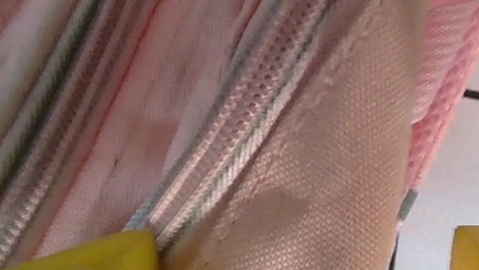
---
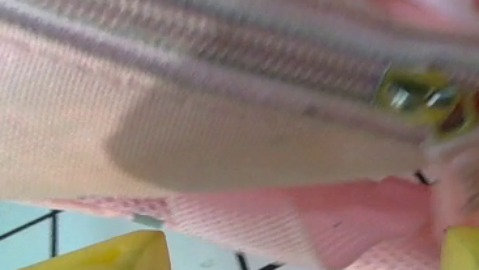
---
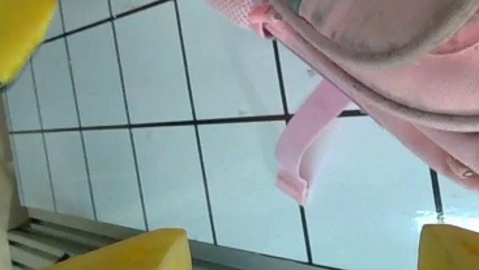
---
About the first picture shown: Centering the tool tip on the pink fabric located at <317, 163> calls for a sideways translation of 3mm right.
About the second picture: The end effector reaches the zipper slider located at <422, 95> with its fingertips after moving 20mm right, 28mm up and 9mm forward.
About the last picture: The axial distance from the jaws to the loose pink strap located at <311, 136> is 202mm.
